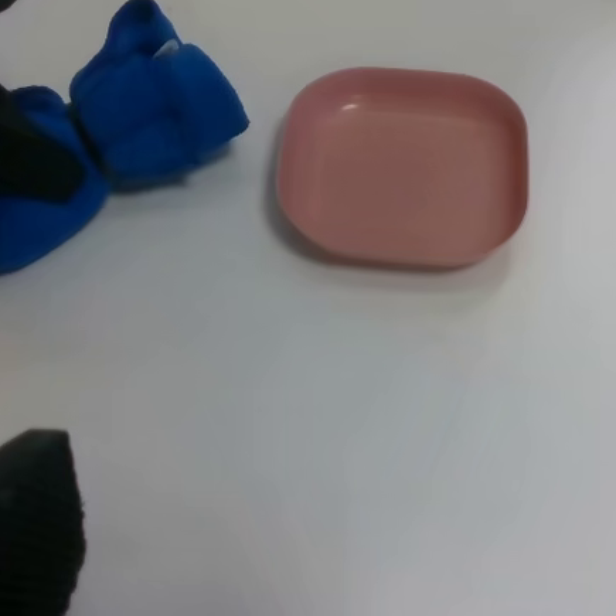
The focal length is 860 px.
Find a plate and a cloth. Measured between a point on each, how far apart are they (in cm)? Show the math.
Plate: at (401, 166), depth ≈ 51.7 cm
Cloth: at (142, 115), depth ≈ 45.0 cm
Gap across the image ≈ 13.4 cm
Depth gap = 51.7 − 45.0 = 6.7 cm
Distance = √(gap across the image² + depth gap²) = √(13.4² + 6.7²) = 15.0 cm
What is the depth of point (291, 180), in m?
0.49
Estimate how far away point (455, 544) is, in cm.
38.2
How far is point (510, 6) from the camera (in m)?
0.63
